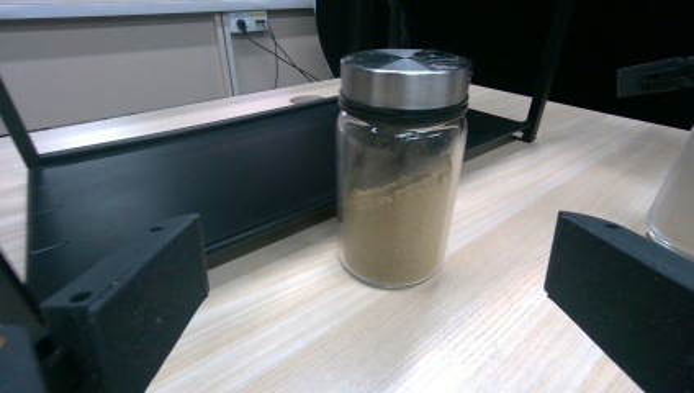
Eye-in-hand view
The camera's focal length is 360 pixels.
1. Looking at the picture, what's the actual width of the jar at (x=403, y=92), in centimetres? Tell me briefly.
The span of the jar at (x=403, y=92) from edge to edge is 7 cm.
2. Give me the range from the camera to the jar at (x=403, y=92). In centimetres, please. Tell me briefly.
The jar at (x=403, y=92) sits 17 cm from the camera.
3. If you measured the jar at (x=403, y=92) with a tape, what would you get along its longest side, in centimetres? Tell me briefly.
Taking its longest dimension, the jar at (x=403, y=92) measures about 14 cm.
